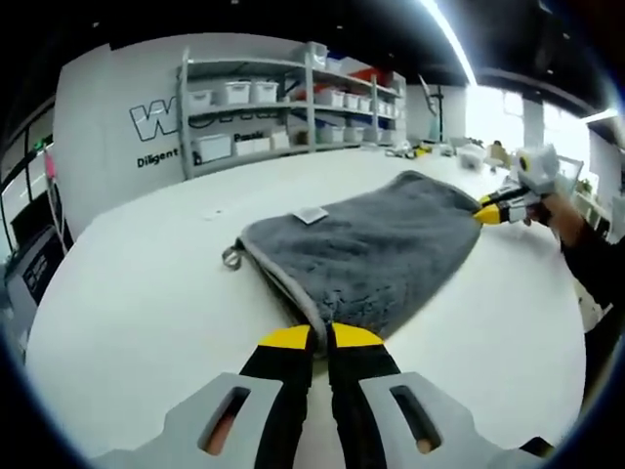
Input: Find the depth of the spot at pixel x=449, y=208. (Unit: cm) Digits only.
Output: 25.7
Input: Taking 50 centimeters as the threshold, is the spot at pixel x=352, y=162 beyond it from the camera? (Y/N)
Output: Y.
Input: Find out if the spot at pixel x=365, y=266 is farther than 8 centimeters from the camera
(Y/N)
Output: Y.
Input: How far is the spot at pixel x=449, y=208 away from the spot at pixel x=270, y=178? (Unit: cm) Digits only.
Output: 48.7
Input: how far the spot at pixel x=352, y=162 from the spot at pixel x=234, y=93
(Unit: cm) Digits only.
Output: 162.4
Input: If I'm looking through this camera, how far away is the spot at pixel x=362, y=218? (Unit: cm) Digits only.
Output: 23.1
